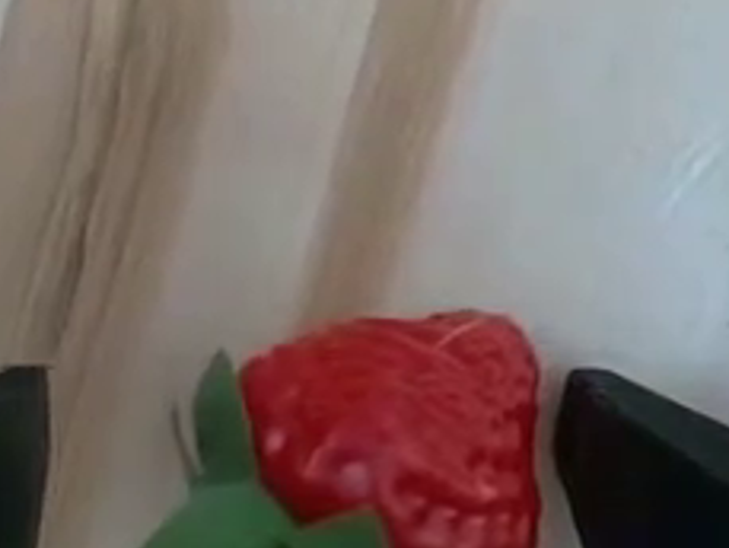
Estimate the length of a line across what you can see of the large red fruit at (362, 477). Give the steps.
Physical span ≈ 2.6 cm
Opposite edges: (262, 477), (536, 477)
Span in the image = 536 - 262 = 274 px
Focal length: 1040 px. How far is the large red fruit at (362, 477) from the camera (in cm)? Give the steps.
Distance from the camera = focal length · physical span / span in the image = 1040 · 2.6 / 274 = 9.9 cm
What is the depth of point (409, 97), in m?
0.114
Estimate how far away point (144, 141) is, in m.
0.119
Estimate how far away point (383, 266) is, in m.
0.113
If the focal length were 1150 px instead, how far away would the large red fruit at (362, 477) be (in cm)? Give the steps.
Distance from the camera = focal length · physical span / span in the image = 1150 · 2.6 / 274 = 10.9 cm
